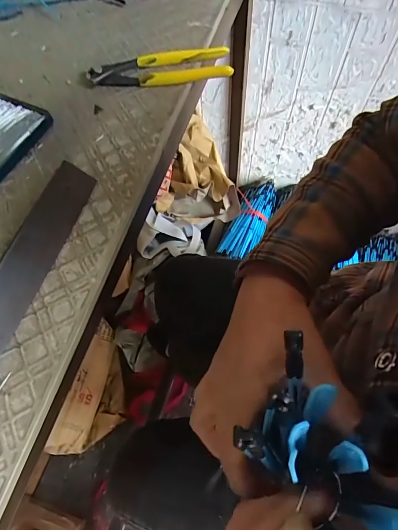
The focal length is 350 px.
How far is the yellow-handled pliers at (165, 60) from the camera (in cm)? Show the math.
Edge pixels: (86, 72), (227, 54)
Real span parallel to the image plane ≈ 16.6 cm
Span in the image = sqrt((227 - 86)^2 + (72 - 54)^2) = 142 px
Distance from the camera = focal length * real span / span in the image = 350 * 16.6 / 142 = 40.9 cm
